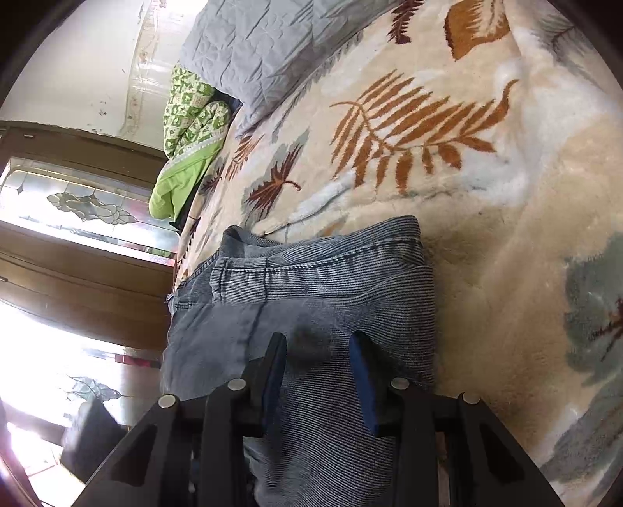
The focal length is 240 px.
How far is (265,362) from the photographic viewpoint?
0.094m

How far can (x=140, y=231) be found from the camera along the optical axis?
92.0cm

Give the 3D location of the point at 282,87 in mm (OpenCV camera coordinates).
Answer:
(-57, -314, 308)

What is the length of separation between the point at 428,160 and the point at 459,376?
11.1 centimetres

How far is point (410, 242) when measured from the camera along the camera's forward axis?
10.2cm

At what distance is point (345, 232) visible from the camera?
0.505 feet

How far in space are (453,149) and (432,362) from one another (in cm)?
11.0

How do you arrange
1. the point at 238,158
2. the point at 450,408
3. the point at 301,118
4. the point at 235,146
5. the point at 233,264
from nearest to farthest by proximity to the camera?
the point at 450,408 → the point at 233,264 → the point at 301,118 → the point at 238,158 → the point at 235,146

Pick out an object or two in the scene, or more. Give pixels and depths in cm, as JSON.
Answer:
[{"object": "jeans", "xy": [323, 281], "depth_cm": 13.2}, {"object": "green patterned bedcover", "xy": [191, 129], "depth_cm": 51.5}]

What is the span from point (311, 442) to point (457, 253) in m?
0.115

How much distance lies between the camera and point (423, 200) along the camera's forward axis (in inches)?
4.41

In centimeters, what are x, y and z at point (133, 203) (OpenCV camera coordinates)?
(-90.8, -35.5, 89.3)

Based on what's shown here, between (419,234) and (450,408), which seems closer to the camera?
(450,408)

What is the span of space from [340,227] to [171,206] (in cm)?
72.8

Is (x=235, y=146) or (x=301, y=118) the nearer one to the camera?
(x=301, y=118)

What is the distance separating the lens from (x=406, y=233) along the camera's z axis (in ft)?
0.337

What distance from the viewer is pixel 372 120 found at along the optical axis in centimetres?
15.9

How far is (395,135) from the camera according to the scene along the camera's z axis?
13.8 centimetres
